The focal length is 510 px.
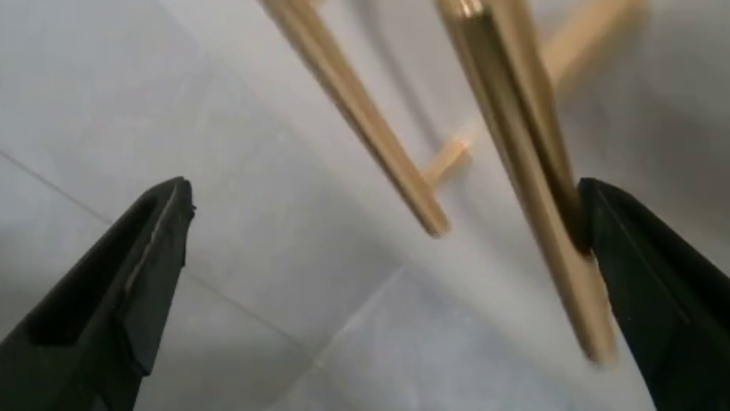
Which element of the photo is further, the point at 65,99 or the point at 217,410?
the point at 217,410

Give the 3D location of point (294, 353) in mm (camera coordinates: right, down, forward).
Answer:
(-112, 235, 795)

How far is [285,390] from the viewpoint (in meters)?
0.834

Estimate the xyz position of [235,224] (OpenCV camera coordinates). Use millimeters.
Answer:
(-159, 24, 618)

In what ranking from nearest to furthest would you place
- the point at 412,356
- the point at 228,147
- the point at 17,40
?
the point at 17,40
the point at 228,147
the point at 412,356

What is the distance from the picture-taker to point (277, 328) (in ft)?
2.448

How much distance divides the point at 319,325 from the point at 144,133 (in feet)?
1.376

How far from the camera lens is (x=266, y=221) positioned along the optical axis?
25.22 inches

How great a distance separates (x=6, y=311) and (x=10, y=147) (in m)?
0.186

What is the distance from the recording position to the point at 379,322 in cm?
86.5

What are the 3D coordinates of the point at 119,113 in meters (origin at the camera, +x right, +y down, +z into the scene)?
(-0.237, -0.089, 0.479)

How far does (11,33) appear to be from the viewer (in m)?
0.402

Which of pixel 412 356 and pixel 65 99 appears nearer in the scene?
pixel 65 99

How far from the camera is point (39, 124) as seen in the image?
1.462 ft

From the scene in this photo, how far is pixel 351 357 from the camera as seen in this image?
0.869 meters

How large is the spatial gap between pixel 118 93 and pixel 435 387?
596 millimetres

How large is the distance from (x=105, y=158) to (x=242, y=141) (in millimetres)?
142

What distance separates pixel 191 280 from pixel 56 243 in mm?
161

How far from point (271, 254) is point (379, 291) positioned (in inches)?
9.15

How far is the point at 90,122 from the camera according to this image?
468 mm

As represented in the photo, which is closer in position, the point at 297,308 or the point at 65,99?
the point at 65,99

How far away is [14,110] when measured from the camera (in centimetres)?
43.0

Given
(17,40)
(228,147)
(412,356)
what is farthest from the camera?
(412,356)
